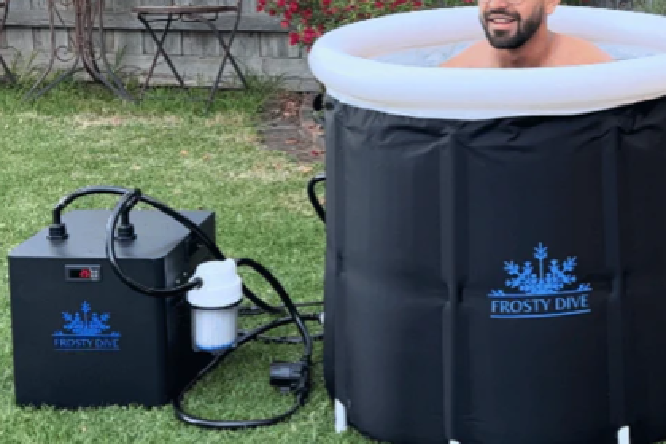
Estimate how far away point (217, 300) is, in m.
3.693
